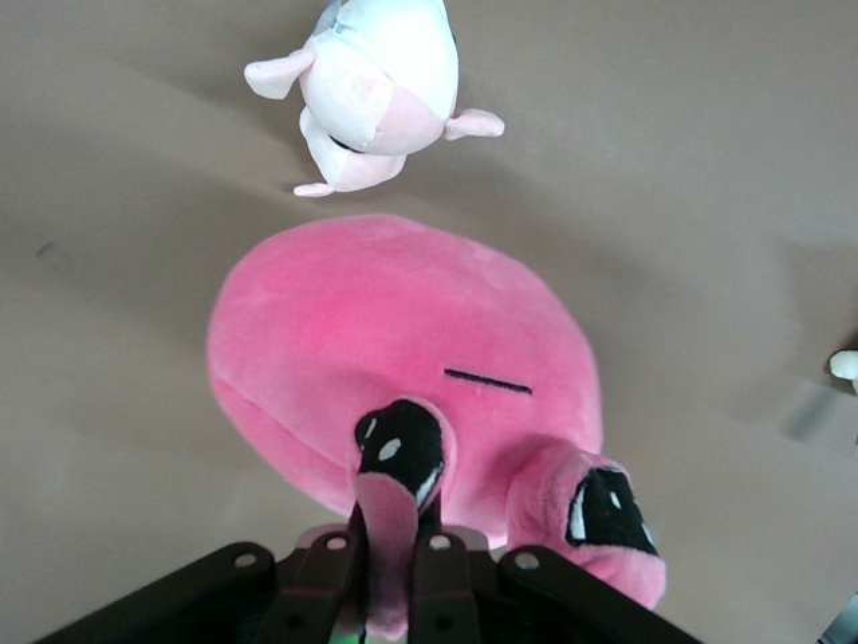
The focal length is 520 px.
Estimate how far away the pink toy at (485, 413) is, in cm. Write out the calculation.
Physical size ≈ 13.3 cm
Edges: (289, 480), (595, 376)
Size in pixels = √((595 - 289)² + (480 - 376)²) = 323 px
Distance from the camera = focal length × physical size / size in pixels = 520 × 13.3 / 323 = 21.4 cm
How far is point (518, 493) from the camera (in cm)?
17.9
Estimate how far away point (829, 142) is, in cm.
58.6
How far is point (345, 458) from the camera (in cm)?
18.3
